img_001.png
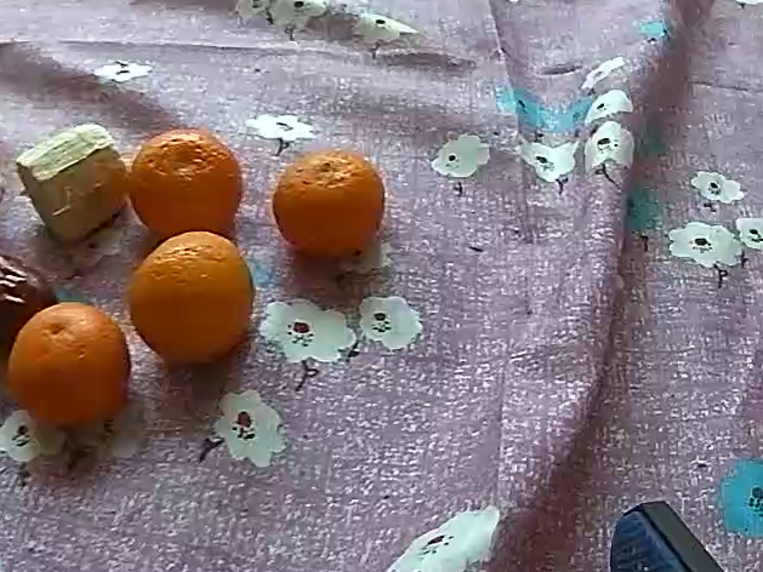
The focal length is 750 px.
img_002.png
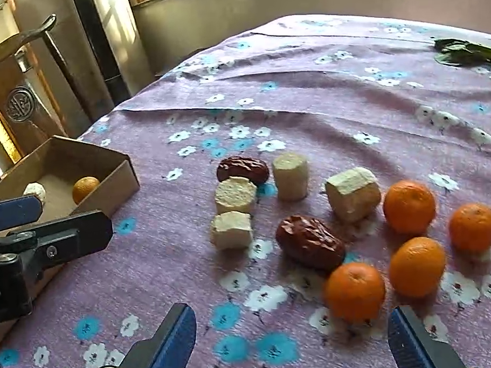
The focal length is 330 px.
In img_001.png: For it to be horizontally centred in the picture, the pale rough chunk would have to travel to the right.
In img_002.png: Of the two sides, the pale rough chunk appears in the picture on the right.
